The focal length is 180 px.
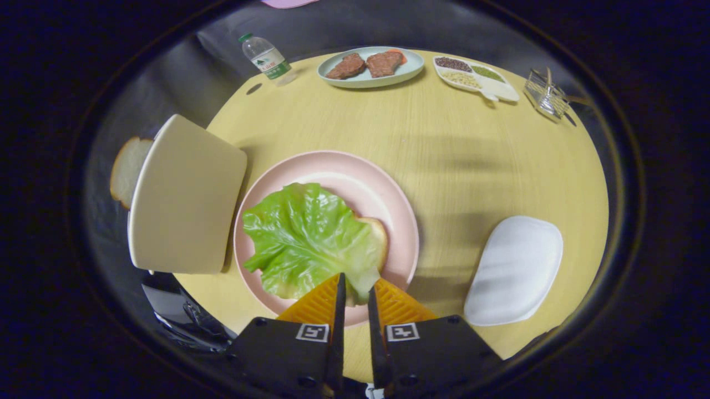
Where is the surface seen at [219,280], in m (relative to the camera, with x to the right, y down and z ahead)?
(-0.237, 0.144, 0.214)

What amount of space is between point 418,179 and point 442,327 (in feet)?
0.54

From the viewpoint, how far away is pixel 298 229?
15.9cm

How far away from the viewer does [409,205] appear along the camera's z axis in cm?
15.7

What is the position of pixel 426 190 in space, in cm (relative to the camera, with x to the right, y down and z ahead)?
(7.1, -2.0, 18.4)

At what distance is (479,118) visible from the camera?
0.635 feet

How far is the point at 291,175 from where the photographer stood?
20.4 cm

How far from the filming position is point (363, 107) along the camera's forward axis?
0.767 feet

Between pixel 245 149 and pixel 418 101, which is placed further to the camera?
pixel 245 149

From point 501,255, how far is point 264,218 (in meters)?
0.25

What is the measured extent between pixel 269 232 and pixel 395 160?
161 mm

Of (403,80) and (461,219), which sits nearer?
(461,219)

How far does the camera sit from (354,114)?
0.762 feet

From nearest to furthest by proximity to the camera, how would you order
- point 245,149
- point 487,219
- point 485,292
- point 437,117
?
point 485,292 → point 487,219 → point 437,117 → point 245,149

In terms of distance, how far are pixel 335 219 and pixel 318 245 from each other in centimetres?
3.1

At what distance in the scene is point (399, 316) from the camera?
8.2cm

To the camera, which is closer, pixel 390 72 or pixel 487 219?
pixel 487 219

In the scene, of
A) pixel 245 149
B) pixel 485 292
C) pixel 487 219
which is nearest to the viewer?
pixel 485 292

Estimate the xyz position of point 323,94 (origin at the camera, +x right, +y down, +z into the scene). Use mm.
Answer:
(-66, -231, 263)

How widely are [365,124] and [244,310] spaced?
1.184 feet

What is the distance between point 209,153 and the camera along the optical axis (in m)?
0.17

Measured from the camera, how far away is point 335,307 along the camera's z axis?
0.301 feet

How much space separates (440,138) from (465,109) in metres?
0.09
